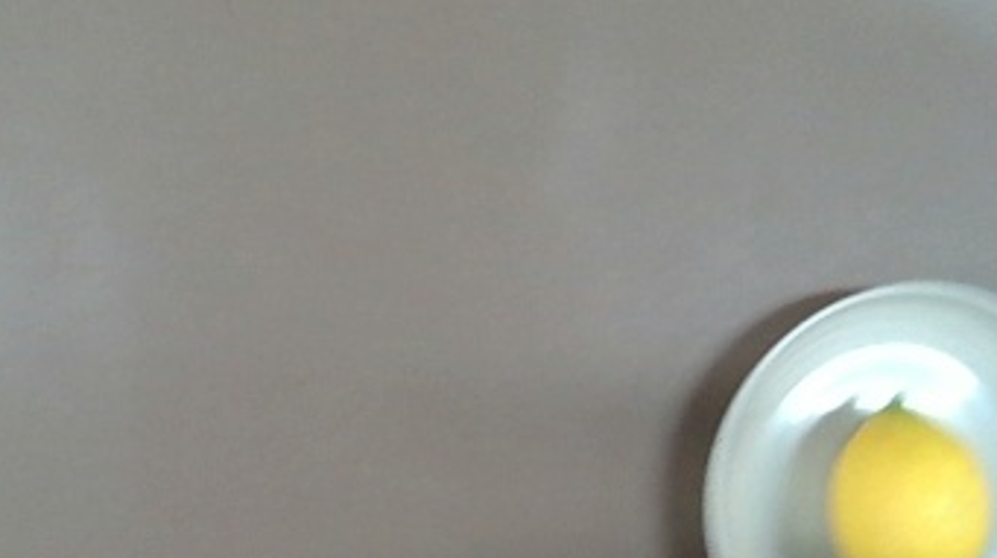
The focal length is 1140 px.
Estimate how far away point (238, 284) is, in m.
0.512
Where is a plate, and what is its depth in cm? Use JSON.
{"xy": [948, 349], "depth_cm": 53.8}
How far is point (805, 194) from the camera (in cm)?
53.8
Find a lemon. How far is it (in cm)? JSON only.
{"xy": [910, 489], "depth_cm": 48.9}
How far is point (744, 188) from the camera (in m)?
0.534
